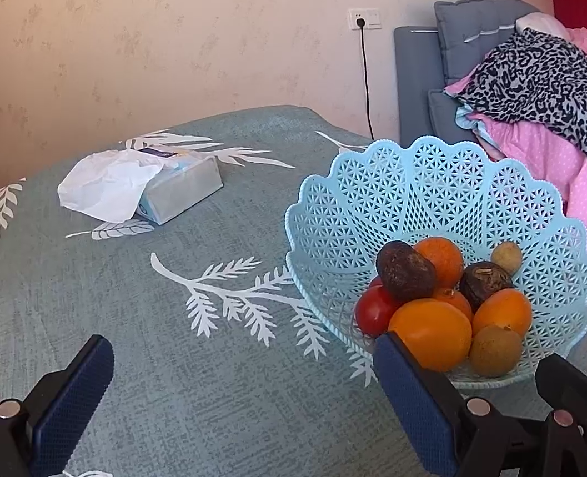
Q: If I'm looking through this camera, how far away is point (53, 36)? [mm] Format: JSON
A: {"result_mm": 692}
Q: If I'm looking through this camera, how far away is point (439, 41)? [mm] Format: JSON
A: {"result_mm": 1262}
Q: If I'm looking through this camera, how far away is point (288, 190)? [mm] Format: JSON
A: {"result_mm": 358}
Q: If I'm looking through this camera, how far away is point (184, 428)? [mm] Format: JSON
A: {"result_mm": 159}
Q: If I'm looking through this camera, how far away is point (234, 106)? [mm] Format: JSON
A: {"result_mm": 1106}
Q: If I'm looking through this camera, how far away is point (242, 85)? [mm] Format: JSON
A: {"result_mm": 1087}
